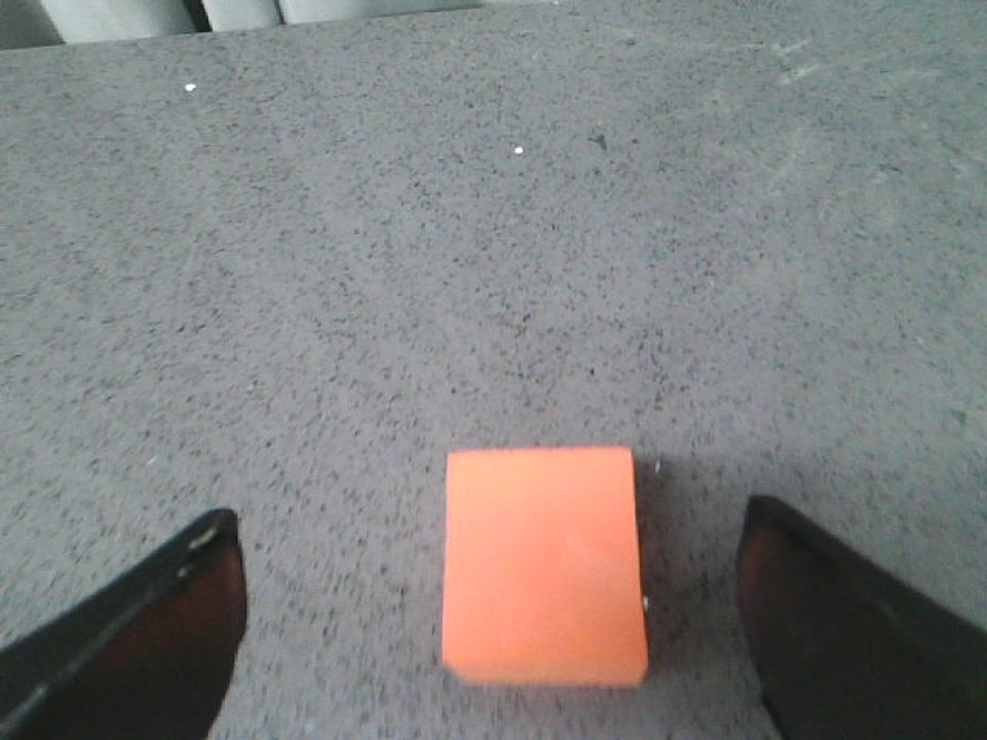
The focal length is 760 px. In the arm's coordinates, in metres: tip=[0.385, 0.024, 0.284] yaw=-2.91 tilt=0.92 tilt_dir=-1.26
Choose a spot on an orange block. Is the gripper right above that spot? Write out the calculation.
Orange block: at (543, 561)
Going straight down, the gripper lands at: (553, 681)
Error right in the image: about -0.001 m
Error up in the image: about 0.032 m
Image right, in the arm's axes = (cos(yaw), sin(yaw)) = (cos(-2.91), sin(-2.91)) = (-0.973, -0.230)
Image up, in the arm's axes = (-sin(yaw), cos(yaw)) = (0.230, -0.973)
Move = error right * image right + error up * image up = -0.001 * (-0.973, -0.230) + 0.032 * (0.230, -0.973) = (0.008, -0.031) m
New position = tip + move = (0.385, 0.024) + (0.008, -0.031) = (0.393, -0.007) m
Length of the move = sqrt(0.008^2 + (-0.031)^2) = 0.032 m
Lined up (within 0.02 m)? 0.032 >= 0.02, so no
